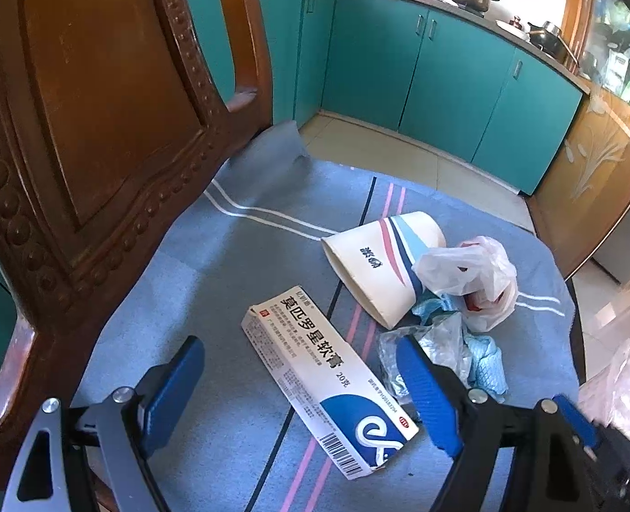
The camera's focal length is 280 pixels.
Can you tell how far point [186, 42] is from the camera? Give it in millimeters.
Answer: 136 mm.
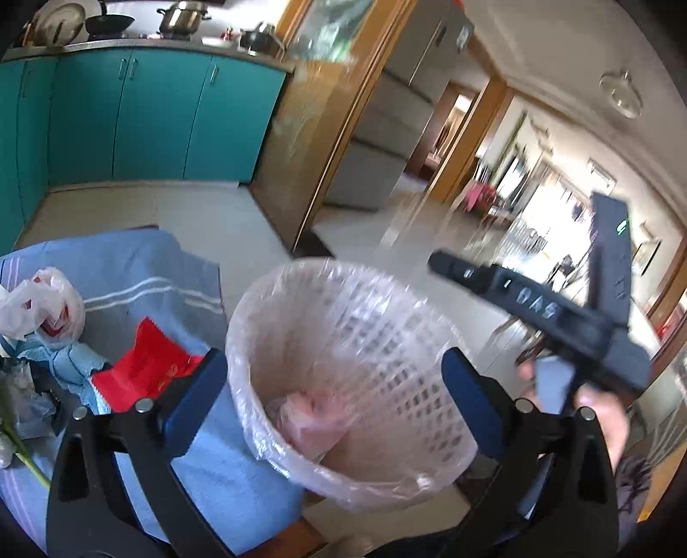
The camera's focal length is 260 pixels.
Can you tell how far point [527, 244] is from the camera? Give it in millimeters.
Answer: 3783 mm.
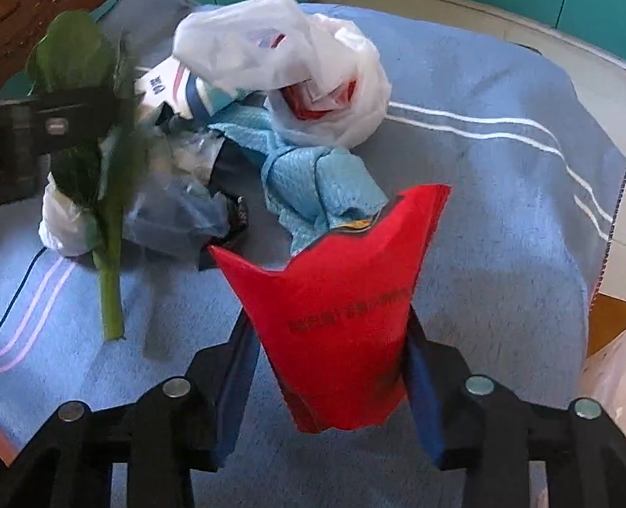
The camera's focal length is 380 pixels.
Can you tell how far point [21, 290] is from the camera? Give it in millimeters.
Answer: 179 mm.
